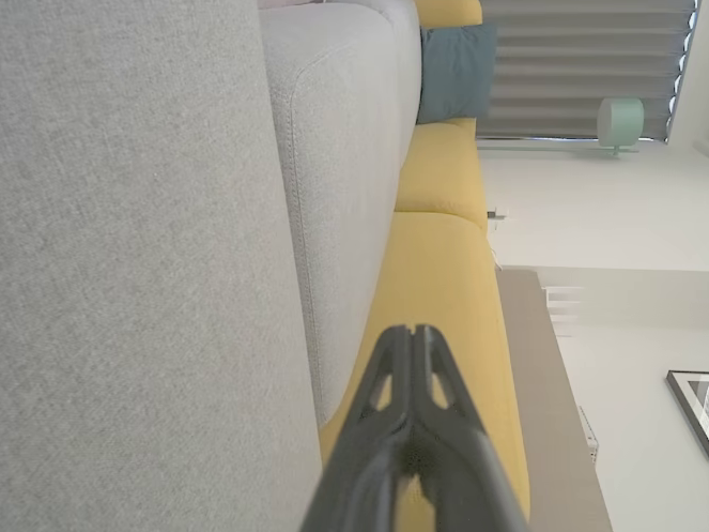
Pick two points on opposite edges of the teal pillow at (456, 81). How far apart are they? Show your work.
True size ≈ 42.5 cm
Edges: (455, 116), (459, 27)
Size in pixels = √((459 - 455)² + (116 - 27)²) = 89 px
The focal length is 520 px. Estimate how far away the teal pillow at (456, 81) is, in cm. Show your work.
Distance from the camera = focal length · true size / size in pixels = 520 · 42.5 / 89 = 248.3 cm
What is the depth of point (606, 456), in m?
1.584
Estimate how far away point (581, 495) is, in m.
1.158
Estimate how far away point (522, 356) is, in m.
1.586
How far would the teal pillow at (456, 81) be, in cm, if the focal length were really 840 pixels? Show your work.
Distance from the camera = focal length · true size / size in pixels = 840 · 42.5 / 89 = 401.1 cm
